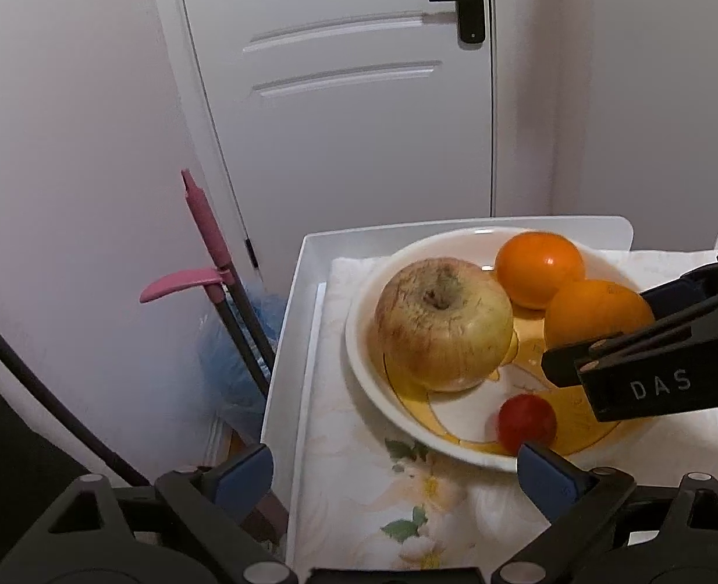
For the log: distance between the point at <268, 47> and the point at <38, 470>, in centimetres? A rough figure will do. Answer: 103 centimetres.
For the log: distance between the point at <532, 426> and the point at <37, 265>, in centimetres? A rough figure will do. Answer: 68 centimetres.
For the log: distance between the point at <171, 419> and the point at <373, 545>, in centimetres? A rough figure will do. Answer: 83 centimetres.
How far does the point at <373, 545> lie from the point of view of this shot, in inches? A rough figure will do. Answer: 7 inches.
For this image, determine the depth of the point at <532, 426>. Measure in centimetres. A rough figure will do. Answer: 18 centimetres.
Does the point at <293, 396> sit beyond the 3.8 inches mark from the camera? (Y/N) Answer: Y.
